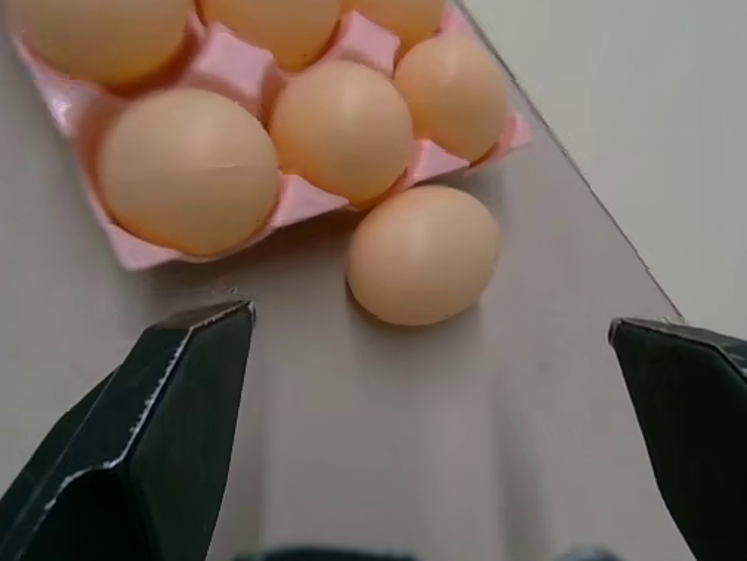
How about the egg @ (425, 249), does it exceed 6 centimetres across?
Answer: No.
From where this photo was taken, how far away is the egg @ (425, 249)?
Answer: 15.2 centimetres, roughly.
